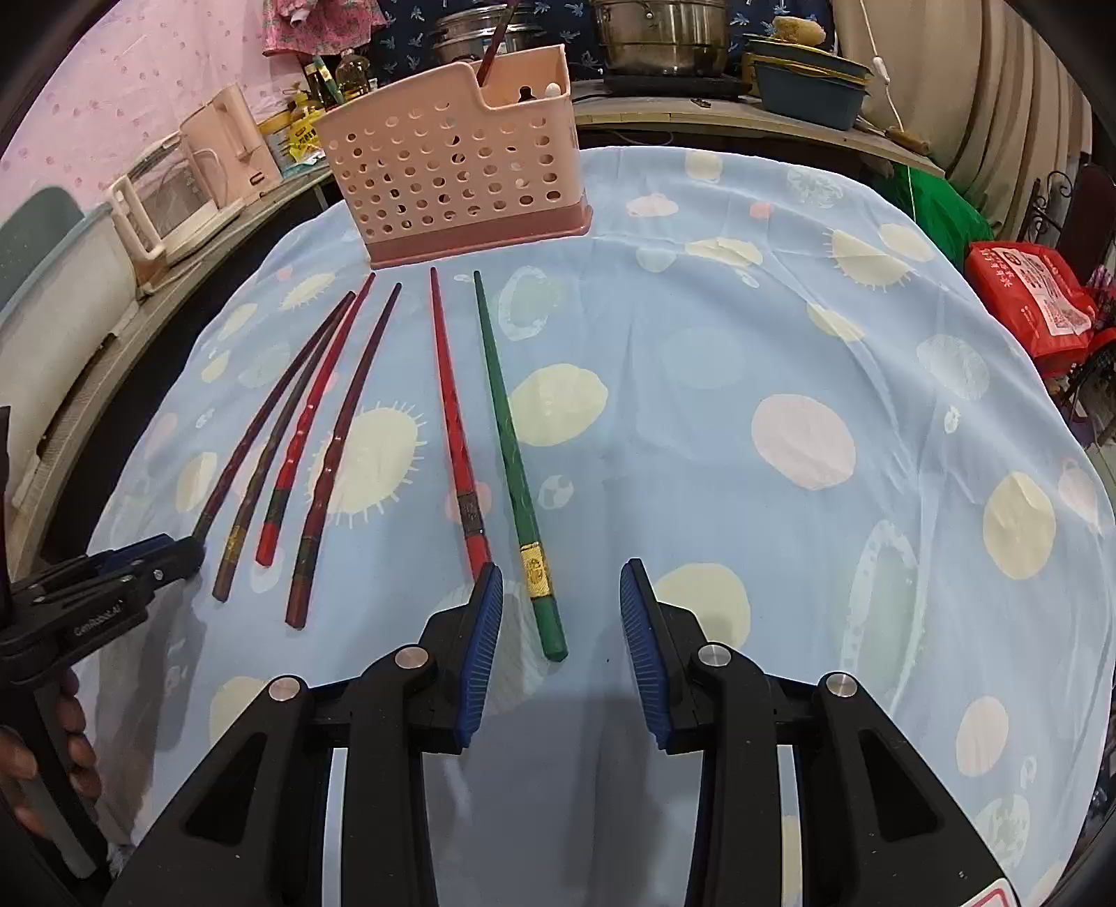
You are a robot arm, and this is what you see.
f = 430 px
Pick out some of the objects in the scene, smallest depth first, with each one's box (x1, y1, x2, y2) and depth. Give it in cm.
green chopstick: [474, 271, 568, 661], 14.6 cm
red chopstick: [430, 267, 492, 580], 15.3 cm
red chopstick: [285, 283, 402, 629], 15.7 cm
red chopstick: [255, 273, 375, 567], 16.8 cm
red chopstick: [192, 298, 347, 542], 19.5 cm
pink plastic basket: [315, 45, 591, 267], 23.2 cm

